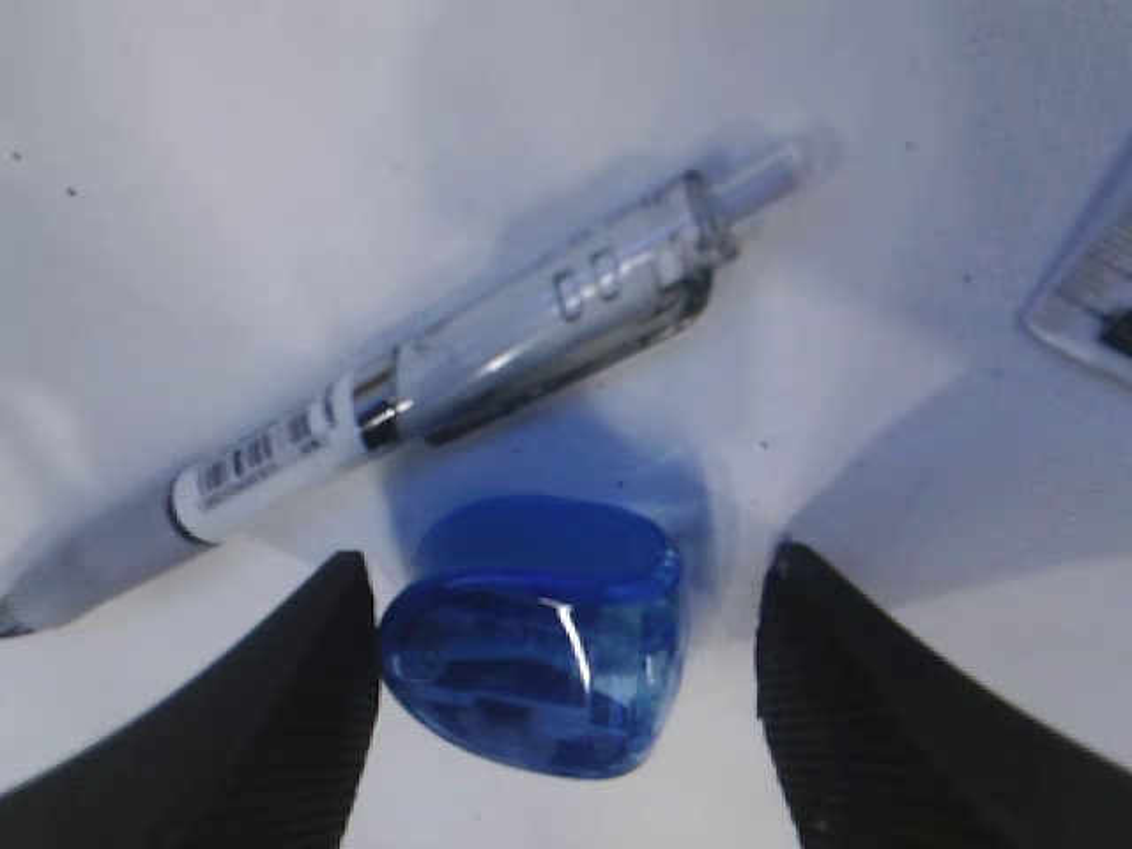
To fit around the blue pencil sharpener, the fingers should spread 40 millimetres.
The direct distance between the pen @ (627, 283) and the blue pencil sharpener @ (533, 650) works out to 50 millimetres.
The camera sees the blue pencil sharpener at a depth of 113 millimetres.
